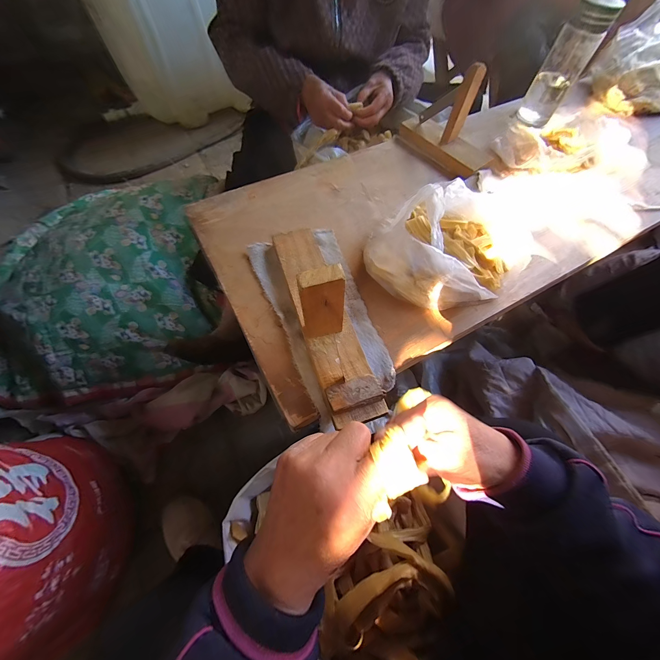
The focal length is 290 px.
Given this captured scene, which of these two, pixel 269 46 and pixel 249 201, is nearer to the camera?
pixel 249 201

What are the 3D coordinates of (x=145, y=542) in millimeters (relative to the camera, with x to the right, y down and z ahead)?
(-391, 451, 619)

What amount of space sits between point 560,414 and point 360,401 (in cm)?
48.9

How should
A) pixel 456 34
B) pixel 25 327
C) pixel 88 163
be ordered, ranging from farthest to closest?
pixel 88 163 → pixel 456 34 → pixel 25 327

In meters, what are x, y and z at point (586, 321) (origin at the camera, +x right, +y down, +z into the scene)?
(0.737, -0.024, 0.837)

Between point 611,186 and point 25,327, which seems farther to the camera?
point 25,327

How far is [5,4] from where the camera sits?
1.182 meters

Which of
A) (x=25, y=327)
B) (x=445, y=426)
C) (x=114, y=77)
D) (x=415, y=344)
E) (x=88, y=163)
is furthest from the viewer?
(x=114, y=77)

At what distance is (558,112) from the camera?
2.093ft

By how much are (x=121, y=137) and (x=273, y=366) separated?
4.918 feet

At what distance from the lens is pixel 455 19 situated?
1.024m

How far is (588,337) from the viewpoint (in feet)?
2.789

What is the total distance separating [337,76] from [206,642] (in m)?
0.914

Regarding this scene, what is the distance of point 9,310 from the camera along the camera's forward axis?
2.236 feet

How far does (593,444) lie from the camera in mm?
530

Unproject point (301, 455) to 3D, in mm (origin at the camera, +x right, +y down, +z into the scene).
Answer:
(-20, 90, 208)

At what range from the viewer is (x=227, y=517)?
1.261 ft

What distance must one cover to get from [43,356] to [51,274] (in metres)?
0.192

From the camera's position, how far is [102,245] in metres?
0.682

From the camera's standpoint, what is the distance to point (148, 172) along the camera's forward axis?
3.810 feet

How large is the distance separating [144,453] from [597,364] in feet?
4.002

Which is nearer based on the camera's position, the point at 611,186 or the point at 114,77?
the point at 611,186

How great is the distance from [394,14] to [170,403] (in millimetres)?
1007
